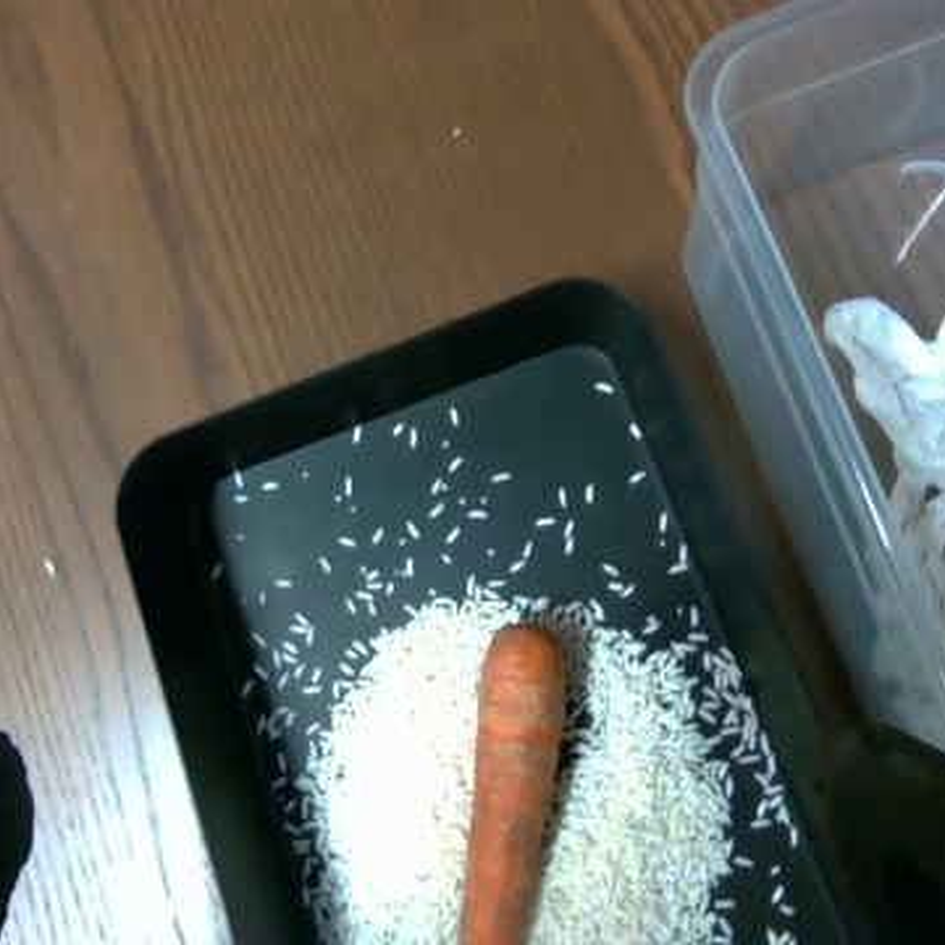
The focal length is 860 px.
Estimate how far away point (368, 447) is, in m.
0.314
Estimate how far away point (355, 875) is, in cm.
29.3
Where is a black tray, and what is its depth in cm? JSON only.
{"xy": [547, 371], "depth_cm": 30.8}
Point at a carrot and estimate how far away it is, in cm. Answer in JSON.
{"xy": [523, 683], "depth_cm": 26.6}
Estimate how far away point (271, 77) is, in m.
0.347
